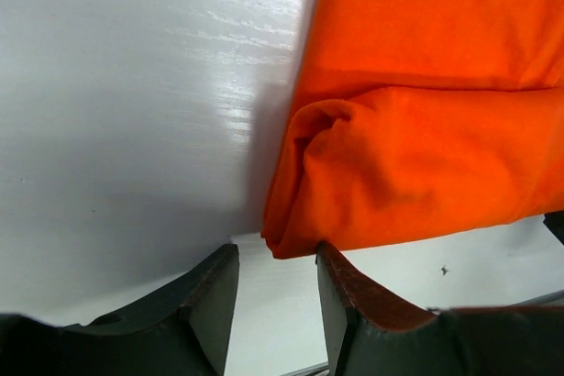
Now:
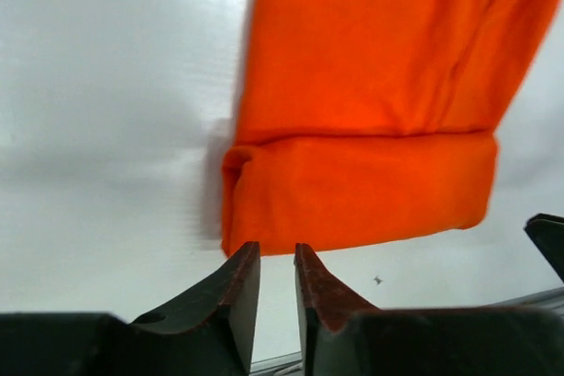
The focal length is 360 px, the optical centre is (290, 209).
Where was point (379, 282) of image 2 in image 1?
[445, 272]
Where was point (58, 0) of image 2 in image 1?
out of view
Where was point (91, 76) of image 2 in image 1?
out of view
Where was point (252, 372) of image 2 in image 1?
out of view
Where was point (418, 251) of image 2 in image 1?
[491, 236]
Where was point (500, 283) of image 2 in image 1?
[558, 272]
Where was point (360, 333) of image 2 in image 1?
on the gripper
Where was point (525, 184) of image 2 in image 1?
out of view
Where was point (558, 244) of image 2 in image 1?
out of view
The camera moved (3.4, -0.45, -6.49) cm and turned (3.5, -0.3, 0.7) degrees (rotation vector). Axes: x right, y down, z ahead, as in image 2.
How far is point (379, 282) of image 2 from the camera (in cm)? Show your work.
In image 1: (445, 272)
Lens distortion: small
Without the rotation = (445, 272) rotated by (-3.5, 0.3, -0.7) degrees = (450, 293)
Disparity in x = 450 − 379 = 71 px
Pixels from centre = 450 − 290 = 160 px
Depth = (focal length × move right − pixels from centre × move ahead) / disparity = (360 × 3.4 − 160 × (-6.49)) / 71 = (1224 − (-1038.4)) / 71 = 2262.4 / 71 = 31.9 cm
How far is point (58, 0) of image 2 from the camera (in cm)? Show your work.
In image 1: out of view, so can't triangulate
Depth ≈ 13.0 cm
